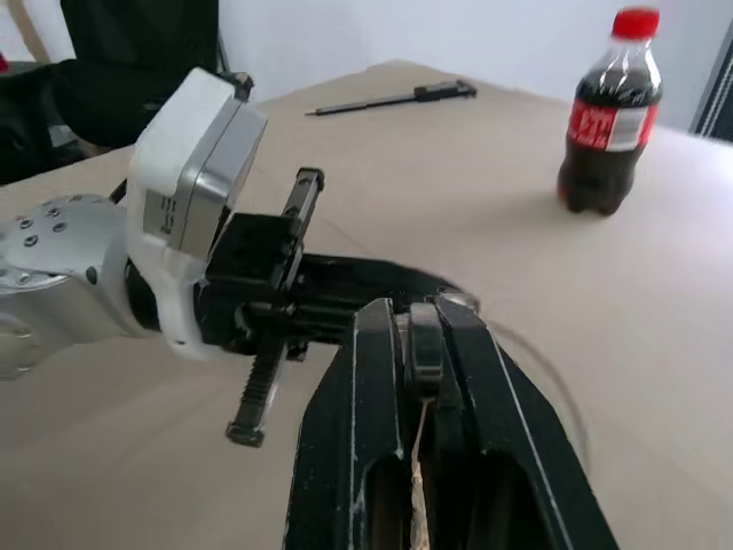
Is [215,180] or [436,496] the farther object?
[215,180]

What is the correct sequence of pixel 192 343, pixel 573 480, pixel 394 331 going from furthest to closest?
pixel 192 343 > pixel 394 331 > pixel 573 480

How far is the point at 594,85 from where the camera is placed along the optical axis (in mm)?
347

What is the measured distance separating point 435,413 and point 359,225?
0.330m

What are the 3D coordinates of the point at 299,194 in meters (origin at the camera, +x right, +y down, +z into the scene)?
(-0.029, -0.038, 0.213)

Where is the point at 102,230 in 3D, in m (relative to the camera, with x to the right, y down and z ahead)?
(-0.112, -0.019, 0.195)

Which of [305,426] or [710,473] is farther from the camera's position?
[710,473]

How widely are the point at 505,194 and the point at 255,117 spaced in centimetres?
31.1

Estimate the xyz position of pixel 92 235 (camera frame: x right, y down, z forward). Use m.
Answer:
(-0.116, -0.017, 0.195)

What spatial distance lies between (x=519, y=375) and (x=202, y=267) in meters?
0.132

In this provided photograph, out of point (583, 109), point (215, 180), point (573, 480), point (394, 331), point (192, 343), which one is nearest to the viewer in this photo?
point (573, 480)

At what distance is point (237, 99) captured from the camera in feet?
0.476

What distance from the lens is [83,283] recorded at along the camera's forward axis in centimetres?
18.6

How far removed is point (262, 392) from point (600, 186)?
0.332 m

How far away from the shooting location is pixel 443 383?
0.068 m

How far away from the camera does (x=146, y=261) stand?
158 millimetres

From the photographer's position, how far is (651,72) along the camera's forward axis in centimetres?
32.8

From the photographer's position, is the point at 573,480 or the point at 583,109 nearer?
the point at 573,480

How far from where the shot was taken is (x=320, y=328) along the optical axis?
181 mm

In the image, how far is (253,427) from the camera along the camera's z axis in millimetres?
166

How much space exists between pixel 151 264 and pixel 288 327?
0.186 ft

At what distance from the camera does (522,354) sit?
0.900ft

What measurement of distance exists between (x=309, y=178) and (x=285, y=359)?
8.8cm
